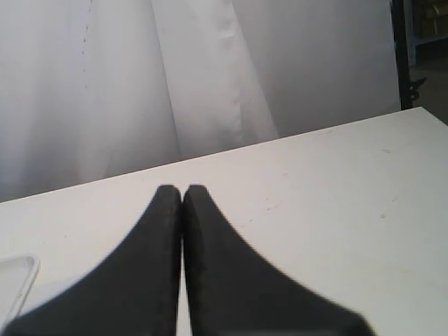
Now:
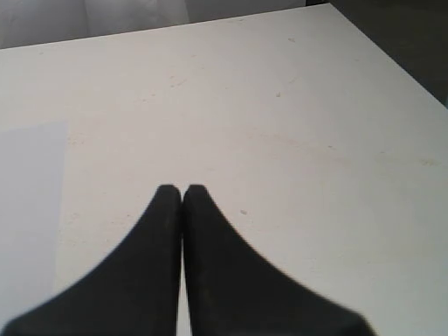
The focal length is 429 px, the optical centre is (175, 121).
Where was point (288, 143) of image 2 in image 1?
[405, 274]
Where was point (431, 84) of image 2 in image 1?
out of view
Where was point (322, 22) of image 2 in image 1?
[417, 127]
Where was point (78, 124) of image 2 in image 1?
hidden
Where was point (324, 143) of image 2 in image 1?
[445, 272]
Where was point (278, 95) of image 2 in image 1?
[383, 216]
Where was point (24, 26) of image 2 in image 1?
[124, 156]
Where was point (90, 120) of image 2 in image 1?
hidden
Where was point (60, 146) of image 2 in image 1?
hidden
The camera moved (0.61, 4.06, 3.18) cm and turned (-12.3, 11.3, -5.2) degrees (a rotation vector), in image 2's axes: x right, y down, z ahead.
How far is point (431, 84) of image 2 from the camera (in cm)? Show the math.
In image 1: out of view, so can't triangulate
Depth by eye: about 168.6 cm
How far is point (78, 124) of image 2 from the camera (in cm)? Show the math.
In image 1: hidden, so can't triangulate
Depth by eye: about 47.3 cm
